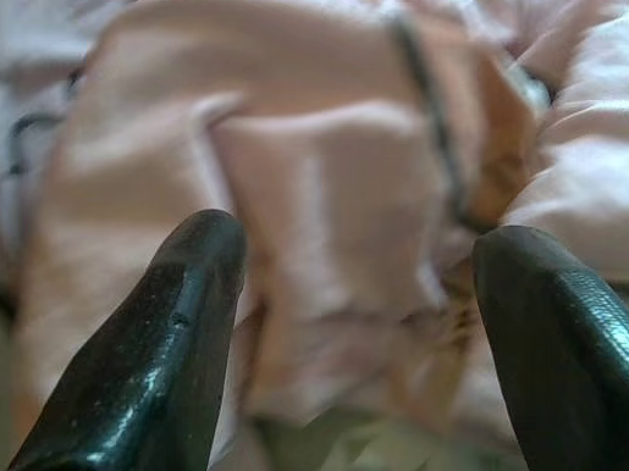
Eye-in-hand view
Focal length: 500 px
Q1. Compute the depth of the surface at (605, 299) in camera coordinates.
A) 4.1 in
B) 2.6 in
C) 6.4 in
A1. B)

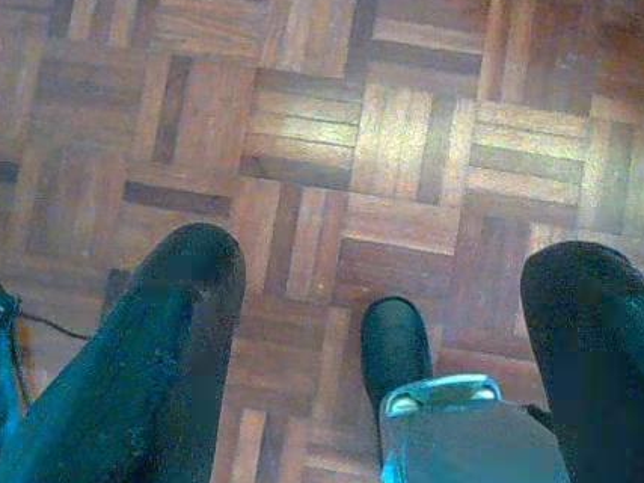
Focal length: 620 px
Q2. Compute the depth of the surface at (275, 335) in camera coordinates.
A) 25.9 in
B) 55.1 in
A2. A)

